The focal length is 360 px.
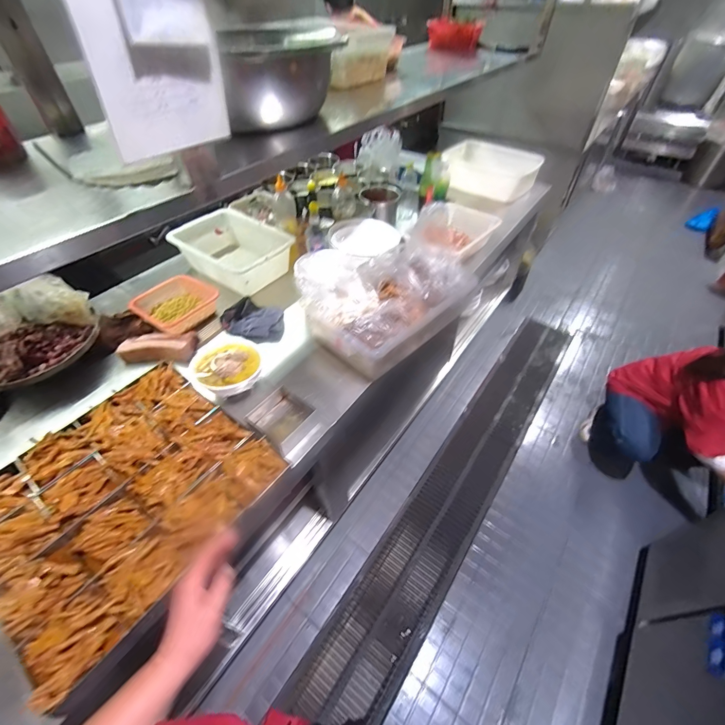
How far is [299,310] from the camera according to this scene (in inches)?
48.81

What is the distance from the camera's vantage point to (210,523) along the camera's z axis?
68.4 centimetres

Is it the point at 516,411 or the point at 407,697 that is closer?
the point at 407,697

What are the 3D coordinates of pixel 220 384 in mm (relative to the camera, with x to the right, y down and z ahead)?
(-355, 55, 892)

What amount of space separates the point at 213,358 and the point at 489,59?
198.7cm

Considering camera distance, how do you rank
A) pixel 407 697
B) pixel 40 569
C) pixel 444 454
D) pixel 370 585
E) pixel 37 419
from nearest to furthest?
pixel 40 569
pixel 37 419
pixel 407 697
pixel 370 585
pixel 444 454

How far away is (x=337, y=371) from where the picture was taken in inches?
40.33

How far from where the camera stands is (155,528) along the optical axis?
0.678m

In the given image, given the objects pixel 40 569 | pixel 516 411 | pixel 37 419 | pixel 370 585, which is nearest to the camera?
pixel 40 569

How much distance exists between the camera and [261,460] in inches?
29.88

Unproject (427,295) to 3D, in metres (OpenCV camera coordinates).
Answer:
(0.187, -0.192, 1.025)

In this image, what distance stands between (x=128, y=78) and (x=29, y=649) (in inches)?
33.38

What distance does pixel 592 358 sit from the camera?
2.245 metres

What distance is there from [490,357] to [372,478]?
1133 mm

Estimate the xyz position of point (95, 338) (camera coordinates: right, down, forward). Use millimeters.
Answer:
(-756, -67, 1008)

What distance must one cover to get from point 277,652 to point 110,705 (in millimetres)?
1079

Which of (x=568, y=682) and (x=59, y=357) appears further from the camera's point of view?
(x=568, y=682)

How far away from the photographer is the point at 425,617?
135.9 centimetres

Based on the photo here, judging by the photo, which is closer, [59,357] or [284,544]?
[59,357]

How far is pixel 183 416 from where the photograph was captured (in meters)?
0.839

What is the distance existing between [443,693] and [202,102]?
5.693 feet

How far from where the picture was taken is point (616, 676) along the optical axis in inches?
46.35

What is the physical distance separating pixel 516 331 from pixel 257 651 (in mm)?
2224
